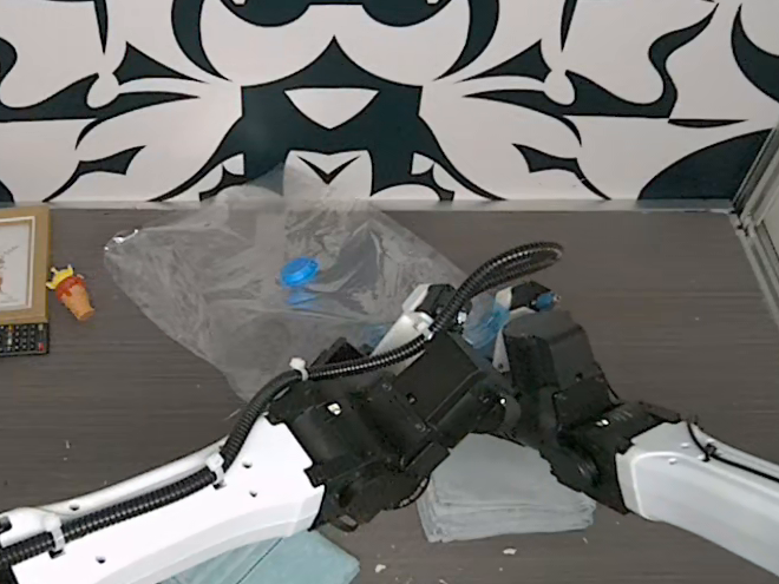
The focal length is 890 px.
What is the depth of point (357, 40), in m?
1.069
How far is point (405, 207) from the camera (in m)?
1.267
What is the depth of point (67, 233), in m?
1.207
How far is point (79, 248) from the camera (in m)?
1.188
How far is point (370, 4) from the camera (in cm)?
104.8
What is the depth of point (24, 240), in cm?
117.2
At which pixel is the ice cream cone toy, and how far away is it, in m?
(65, 281), 1.103 m
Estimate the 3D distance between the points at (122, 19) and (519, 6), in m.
0.464
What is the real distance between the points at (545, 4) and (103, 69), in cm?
53.3
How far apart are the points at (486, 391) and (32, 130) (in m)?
0.794
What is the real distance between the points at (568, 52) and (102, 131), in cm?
59.7
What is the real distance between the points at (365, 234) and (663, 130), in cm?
46.5
